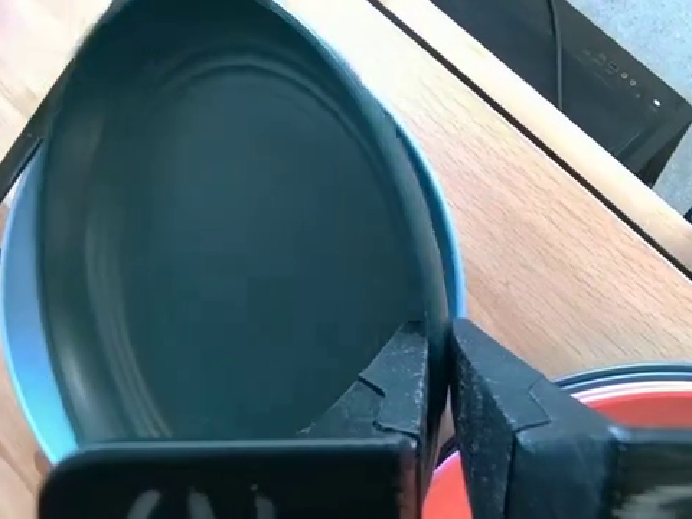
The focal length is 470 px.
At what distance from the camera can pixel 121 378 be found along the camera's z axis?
185 millimetres

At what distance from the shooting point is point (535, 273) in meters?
0.168

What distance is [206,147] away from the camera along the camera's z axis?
0.157 meters

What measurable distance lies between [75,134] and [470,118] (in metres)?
0.146

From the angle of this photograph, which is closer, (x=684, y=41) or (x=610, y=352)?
(x=610, y=352)

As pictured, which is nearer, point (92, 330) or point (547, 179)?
point (547, 179)

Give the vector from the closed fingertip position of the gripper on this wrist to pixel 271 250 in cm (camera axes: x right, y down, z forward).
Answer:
(-4.4, -2.1, 3.8)

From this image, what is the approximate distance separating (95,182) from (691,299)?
0.723ft

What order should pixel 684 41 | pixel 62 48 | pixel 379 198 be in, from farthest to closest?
pixel 684 41
pixel 62 48
pixel 379 198

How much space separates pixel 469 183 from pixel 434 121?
28 millimetres

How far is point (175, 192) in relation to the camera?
0.552 feet

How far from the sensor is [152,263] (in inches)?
7.00

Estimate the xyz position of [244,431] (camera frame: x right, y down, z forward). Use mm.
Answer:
(-33, 56, 156)

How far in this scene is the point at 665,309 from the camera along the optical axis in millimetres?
152

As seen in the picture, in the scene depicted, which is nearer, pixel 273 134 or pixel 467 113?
pixel 273 134

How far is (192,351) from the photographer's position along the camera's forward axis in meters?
0.169

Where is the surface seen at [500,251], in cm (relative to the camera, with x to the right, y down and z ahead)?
(5.9, -0.3, 17.2)

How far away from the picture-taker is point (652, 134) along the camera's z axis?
566 millimetres

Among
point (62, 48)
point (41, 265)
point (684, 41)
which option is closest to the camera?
point (41, 265)

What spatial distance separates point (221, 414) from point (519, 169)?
137mm

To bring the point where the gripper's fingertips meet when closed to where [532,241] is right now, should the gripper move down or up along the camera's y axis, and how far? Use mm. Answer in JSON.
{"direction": "up", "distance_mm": 25}

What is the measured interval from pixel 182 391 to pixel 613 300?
0.517 feet

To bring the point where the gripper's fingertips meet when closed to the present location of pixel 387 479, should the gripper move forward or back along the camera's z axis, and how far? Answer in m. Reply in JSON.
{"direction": "back", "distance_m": 0.073}

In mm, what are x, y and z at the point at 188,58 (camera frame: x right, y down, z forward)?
(-50, -64, 154)

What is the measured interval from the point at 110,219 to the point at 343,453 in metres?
0.179

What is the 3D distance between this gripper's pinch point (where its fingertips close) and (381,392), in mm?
42

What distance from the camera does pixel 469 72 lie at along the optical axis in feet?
0.991
